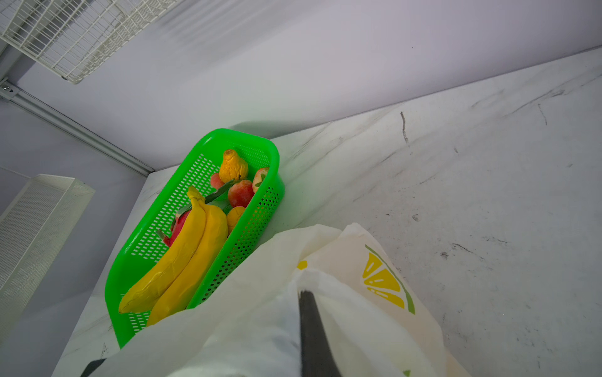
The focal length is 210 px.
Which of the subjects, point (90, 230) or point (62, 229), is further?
point (90, 230)

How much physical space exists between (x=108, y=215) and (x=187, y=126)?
0.401 metres

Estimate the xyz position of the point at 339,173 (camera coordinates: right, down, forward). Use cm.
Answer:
(7.9, -1.6, 39.9)

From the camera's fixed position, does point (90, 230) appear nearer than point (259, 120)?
No

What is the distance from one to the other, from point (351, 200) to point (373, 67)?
22.8 centimetres

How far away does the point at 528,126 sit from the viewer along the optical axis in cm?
29.5

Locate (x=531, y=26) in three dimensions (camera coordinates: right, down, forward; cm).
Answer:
(34.2, -21.3, 30.7)

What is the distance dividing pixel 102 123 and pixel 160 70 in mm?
331

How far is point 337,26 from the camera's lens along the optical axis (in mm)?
337

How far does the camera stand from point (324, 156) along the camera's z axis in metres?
0.433

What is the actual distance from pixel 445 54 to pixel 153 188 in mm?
840

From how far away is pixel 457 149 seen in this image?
0.323 metres

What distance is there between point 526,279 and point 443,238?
81 millimetres

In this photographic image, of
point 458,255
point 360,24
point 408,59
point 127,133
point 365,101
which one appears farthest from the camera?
point 127,133

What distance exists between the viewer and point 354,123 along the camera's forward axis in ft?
1.433

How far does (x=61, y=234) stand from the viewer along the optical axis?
1.604 feet

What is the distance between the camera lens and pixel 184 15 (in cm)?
35.1

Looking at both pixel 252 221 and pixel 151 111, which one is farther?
pixel 151 111

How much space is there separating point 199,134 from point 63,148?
39.8 centimetres

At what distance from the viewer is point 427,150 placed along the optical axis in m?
0.343

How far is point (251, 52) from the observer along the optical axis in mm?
387

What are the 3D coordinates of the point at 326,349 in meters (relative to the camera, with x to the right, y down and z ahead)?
(0.009, 0.046, 0.062)

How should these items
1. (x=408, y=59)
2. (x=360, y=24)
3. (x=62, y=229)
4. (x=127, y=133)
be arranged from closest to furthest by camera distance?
(x=360, y=24) < (x=408, y=59) < (x=62, y=229) < (x=127, y=133)
